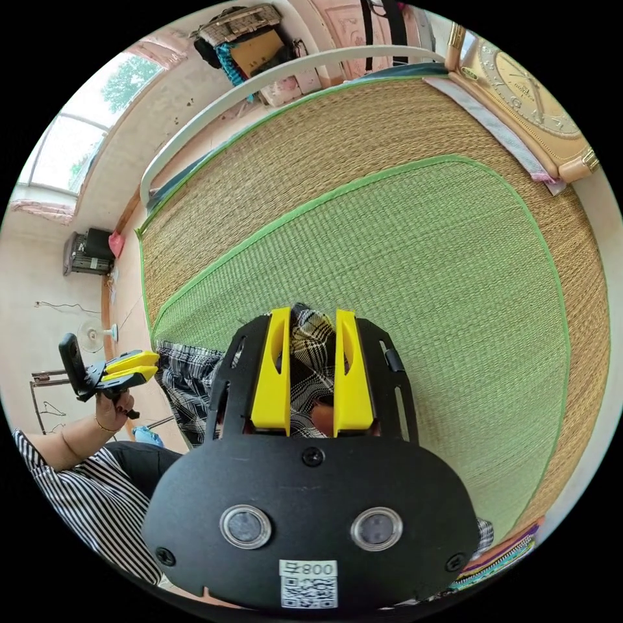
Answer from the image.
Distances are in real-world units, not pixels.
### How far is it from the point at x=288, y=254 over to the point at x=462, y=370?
192 mm

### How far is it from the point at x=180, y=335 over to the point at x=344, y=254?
230 mm

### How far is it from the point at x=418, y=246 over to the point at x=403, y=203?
46 mm

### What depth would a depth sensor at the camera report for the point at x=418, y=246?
135 mm

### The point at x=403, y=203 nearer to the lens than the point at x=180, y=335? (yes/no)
Yes

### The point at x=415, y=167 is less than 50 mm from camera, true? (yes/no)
No

